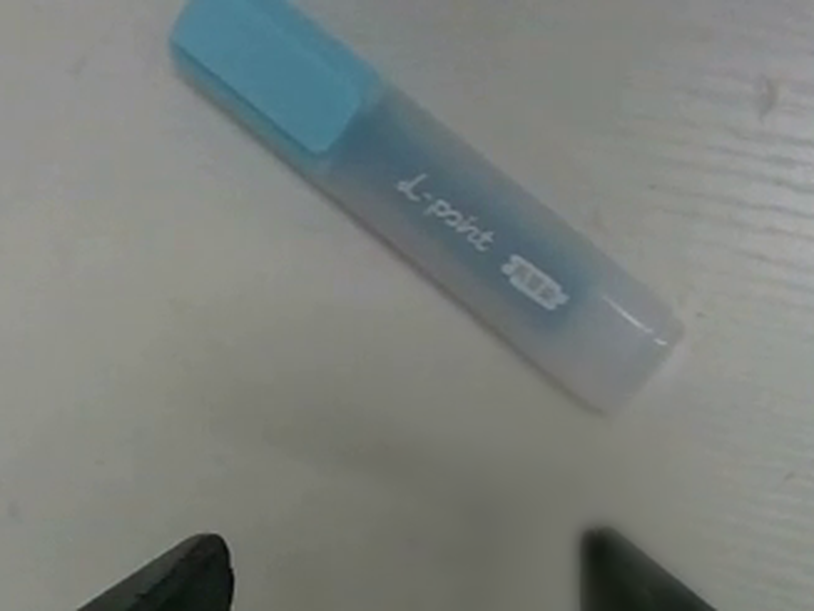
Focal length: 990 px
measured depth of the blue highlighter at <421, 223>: 192 mm
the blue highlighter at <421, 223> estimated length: 117 mm
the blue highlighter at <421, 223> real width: 25 mm
